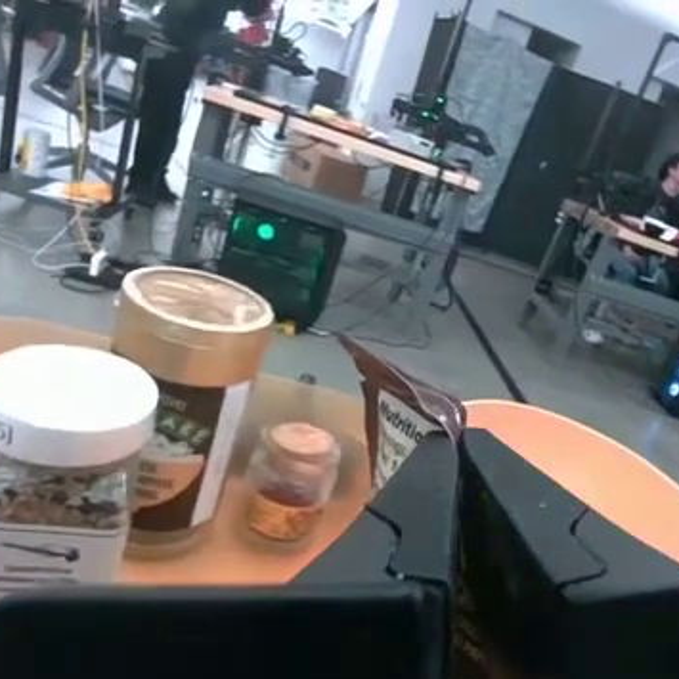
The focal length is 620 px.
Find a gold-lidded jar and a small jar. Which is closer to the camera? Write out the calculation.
Gold-lidded jar: pixel (196, 322), depth ≈ 22.5 cm
Small jar: pixel (293, 467), depth ≈ 27.9 cm
Compare the depths: 22.5 < 27.9
Closer to the camera: gold-lidded jar
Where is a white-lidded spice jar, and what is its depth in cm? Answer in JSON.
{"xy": [67, 398], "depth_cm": 16.5}
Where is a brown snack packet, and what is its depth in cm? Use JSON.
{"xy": [412, 410], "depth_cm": 11.0}
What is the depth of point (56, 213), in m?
2.967
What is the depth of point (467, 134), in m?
3.069
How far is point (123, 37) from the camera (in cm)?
276.7
